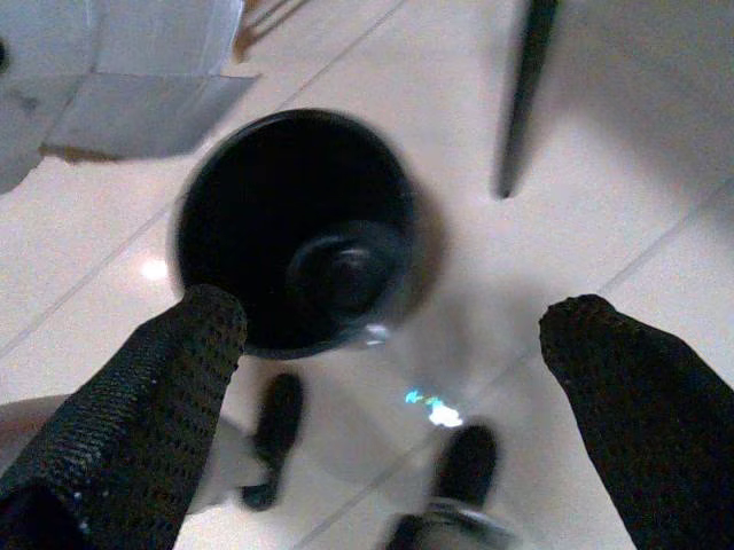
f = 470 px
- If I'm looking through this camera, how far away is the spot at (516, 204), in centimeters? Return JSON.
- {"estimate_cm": 63.8}
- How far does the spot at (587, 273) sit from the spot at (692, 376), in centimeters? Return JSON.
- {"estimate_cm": 59.3}
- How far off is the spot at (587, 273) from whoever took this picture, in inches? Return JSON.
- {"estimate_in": 23.9}
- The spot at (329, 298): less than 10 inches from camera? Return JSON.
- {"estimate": false}
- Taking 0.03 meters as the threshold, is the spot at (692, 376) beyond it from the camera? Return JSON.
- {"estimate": true}
